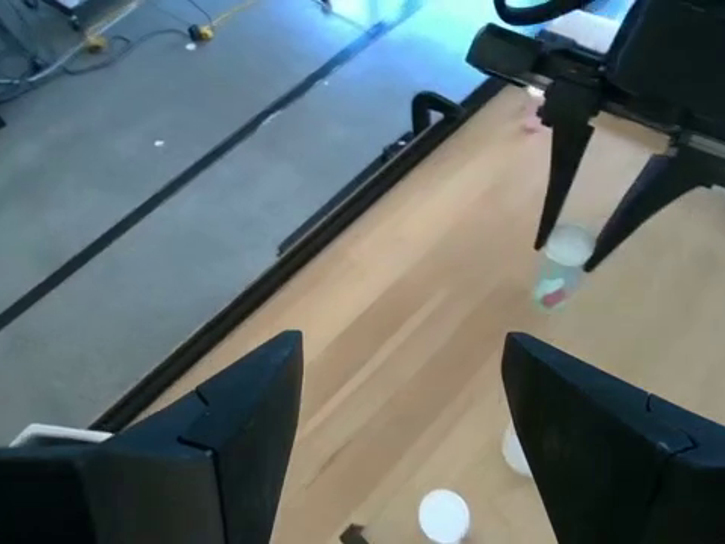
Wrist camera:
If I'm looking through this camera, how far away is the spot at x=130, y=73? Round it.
I'd say 247cm.
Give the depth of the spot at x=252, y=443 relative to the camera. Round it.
7cm, roughly.
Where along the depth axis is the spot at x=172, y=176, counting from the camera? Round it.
It's roughly 200cm from the lens.
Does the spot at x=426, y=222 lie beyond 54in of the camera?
No
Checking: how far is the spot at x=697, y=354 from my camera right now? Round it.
The spot at x=697, y=354 sits about 34cm away.
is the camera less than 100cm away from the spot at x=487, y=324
Yes
